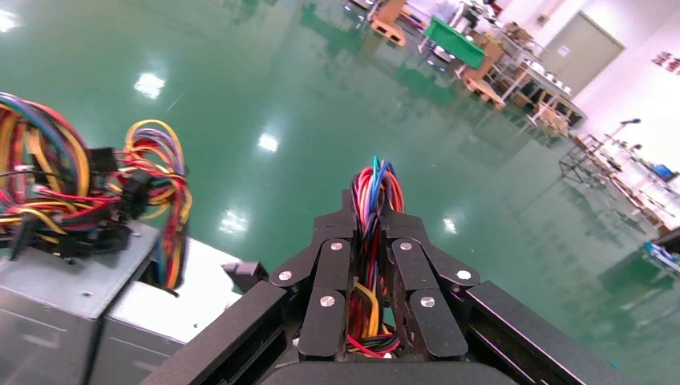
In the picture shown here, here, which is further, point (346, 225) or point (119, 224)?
point (119, 224)

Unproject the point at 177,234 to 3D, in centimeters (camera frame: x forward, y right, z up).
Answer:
(27.0, -12.8, -3.0)

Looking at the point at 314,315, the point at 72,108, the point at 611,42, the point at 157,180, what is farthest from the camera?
the point at 611,42

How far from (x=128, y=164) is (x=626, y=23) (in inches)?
293.05

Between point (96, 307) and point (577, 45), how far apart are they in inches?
292.88

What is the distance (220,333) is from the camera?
0.08 m

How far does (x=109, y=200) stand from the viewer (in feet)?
0.78

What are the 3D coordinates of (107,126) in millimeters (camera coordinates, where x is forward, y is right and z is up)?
(1546, -1050, 311)

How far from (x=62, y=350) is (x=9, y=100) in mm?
165

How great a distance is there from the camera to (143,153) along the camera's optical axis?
1.017 feet

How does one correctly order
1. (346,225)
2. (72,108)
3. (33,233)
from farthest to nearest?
(72,108)
(33,233)
(346,225)

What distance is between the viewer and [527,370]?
0.258 ft

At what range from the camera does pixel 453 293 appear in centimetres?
9.8

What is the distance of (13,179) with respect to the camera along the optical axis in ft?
0.73

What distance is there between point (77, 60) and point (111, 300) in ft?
6.64

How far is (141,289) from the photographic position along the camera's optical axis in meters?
0.24

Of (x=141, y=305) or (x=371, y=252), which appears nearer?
(x=371, y=252)

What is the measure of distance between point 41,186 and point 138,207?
0.06 meters

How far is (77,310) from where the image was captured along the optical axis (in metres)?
0.21

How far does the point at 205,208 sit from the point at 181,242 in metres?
1.35

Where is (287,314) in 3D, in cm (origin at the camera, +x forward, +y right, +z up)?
(9.5, -1.5, -3.2)

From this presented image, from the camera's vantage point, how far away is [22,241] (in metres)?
0.19

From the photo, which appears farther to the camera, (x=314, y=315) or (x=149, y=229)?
(x=149, y=229)
